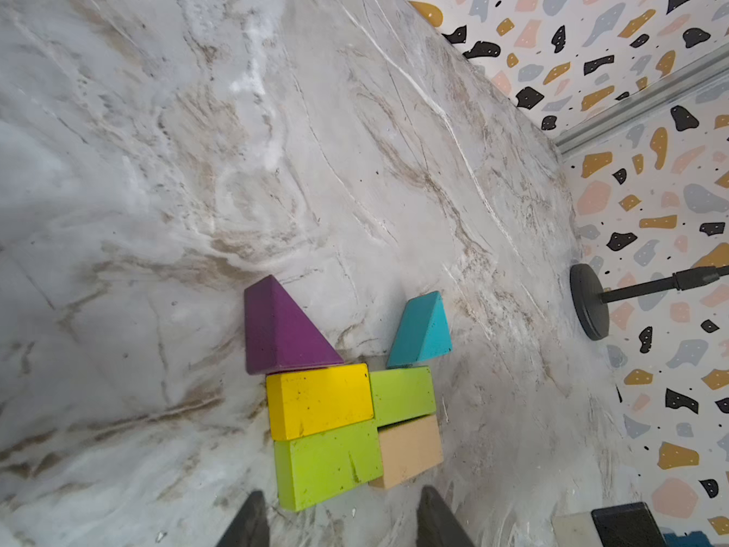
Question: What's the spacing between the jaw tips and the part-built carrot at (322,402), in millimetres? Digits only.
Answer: 96

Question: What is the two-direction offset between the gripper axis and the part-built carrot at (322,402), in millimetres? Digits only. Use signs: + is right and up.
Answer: (-10, -43)

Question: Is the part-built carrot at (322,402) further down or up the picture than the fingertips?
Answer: up

